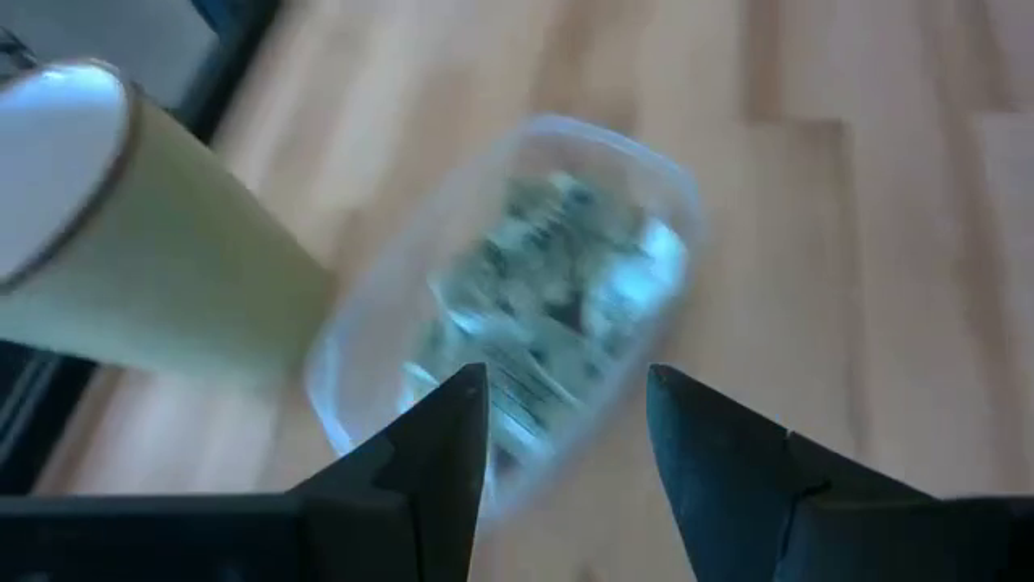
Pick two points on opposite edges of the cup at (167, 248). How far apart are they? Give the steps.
Actual size ≈ 9.5 cm
Edge pixels: (167, 115), (167, 371)
Size in pixels = 371 - 115 = 256 px
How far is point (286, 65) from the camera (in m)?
0.35
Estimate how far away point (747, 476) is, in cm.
6.8
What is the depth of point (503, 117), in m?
0.28
